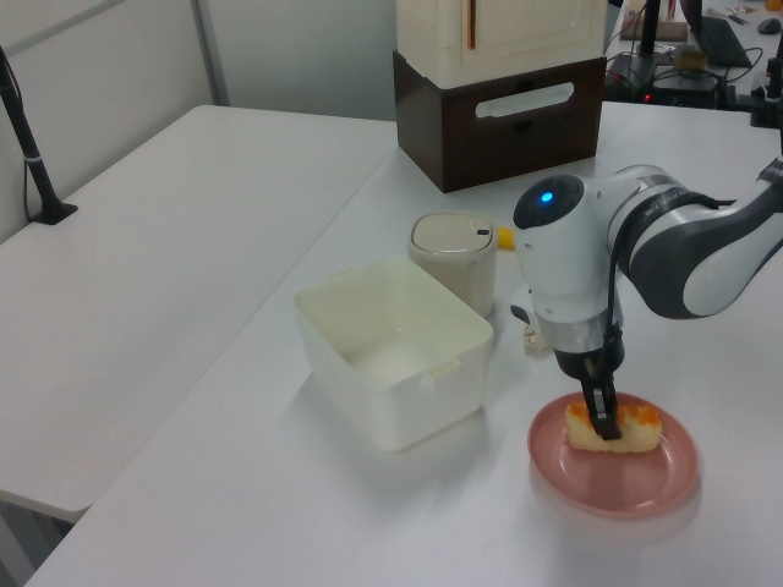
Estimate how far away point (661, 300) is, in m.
0.659
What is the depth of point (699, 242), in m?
0.635
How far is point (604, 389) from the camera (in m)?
0.824
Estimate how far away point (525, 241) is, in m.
0.703
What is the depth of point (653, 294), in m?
0.661
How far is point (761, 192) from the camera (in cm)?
63.7
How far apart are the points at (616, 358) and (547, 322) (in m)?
0.100
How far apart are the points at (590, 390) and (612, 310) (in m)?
0.115
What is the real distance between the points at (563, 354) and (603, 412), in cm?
8.2
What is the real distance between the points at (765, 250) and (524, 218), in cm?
20.9
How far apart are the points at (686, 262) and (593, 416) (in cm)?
24.8
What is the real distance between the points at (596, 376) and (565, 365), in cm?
3.4
